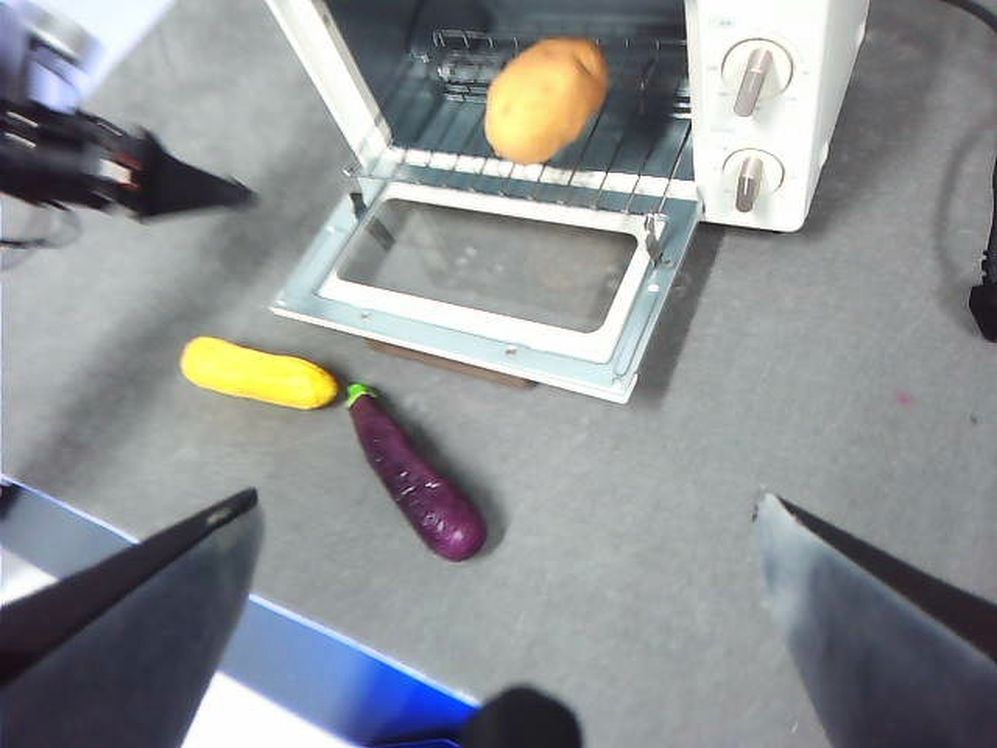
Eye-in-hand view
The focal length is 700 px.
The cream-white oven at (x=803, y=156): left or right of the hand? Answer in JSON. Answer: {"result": "right"}
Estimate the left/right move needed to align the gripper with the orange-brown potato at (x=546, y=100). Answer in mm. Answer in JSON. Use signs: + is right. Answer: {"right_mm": 23}
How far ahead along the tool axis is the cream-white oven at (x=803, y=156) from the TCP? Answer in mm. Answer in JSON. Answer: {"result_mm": 320}
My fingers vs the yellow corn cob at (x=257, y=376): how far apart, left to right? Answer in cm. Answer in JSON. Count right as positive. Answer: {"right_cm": -18.8}
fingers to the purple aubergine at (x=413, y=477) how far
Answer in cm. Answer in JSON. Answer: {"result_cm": 31.5}
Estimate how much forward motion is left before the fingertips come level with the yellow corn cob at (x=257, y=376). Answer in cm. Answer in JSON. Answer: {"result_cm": 37.2}
